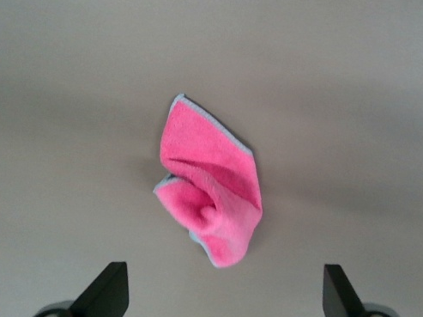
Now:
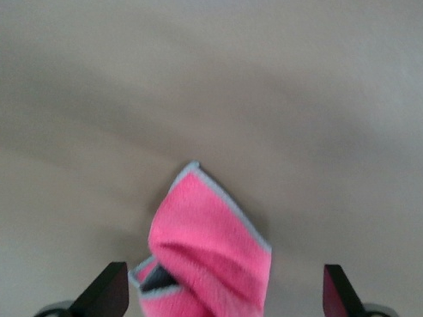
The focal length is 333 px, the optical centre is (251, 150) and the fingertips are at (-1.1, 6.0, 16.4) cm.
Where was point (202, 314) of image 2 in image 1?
[199, 195]
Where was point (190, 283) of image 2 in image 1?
[189, 177]
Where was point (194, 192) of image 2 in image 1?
[183, 114]
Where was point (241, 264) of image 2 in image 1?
[232, 169]
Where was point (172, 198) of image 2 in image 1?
[170, 123]
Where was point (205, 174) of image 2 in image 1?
[189, 101]
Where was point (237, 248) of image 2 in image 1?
[226, 156]
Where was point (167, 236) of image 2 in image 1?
[173, 153]
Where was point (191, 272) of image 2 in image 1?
[190, 171]
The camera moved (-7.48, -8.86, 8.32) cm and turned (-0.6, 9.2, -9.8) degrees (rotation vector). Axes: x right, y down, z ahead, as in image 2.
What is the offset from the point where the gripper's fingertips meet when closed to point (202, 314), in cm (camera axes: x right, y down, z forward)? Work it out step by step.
In image 1: (199, 195)
Lens distortion: small
Corrected for the turn = (199, 195) rotated by (0.6, -9.2, 9.8) degrees = (136, 179)
Shift in y = 179 - 314 = -135 px
Pixels from centre = 179 - 150 = 29 px
Depth = (focal length · move down - pixels from centre · move ahead) / shift = (333 · (-8.86) - 29 · 8.32) / (-135) = (-2950.38 - 241.28) / (-135) = -3191.66 / (-135) = 23.6 cm
Right of the camera = (x - centre x) · depth / focal length = (202 - 251) · 23.6 / 333 = -3.5 cm
Down from the camera = (y - centre y) · depth / focal length = (314 - 150) · 23.6 / 333 = 11.6 cm
From the fingertips = (right, down, depth) - fingertips = (-3.5, 11.6, 23.6) - (-1.1, 6.0, 16.4) = (-2.4, 5.6, 7.2) cm
Between the fingers? no
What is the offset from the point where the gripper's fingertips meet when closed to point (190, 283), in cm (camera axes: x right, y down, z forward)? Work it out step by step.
In image 1: (189, 177)
Lens distortion: small
Corrected for the turn = (189, 177) rotated by (0.6, -9.2, 9.8) degrees = (128, 159)
Shift in y = 159 - 283 = -124 px
Pixels from centre = 159 - 150 = 9 px
Depth = (focal length · move down - pixels from centre · move ahead) / shift = (333 · (-8.86) - 9 · 8.32) / (-124) = (-2950.38 - 74.88) / (-124) = -3025.26 / (-124) = 24.4 cm
Right of the camera = (x - centre x) · depth / focal length = (190 - 251) · 24.4 / 333 = -4.5 cm
Down from the camera = (y - centre y) · depth / focal length = (283 - 150) · 24.4 / 333 = 9.7 cm
From the fingertips = (right, down, depth) - fingertips = (-4.5, 9.7, 24.4) - (-1.1, 6.0, 16.4) = (-3.4, 3.7, 8.0) cm
Between the fingers? no
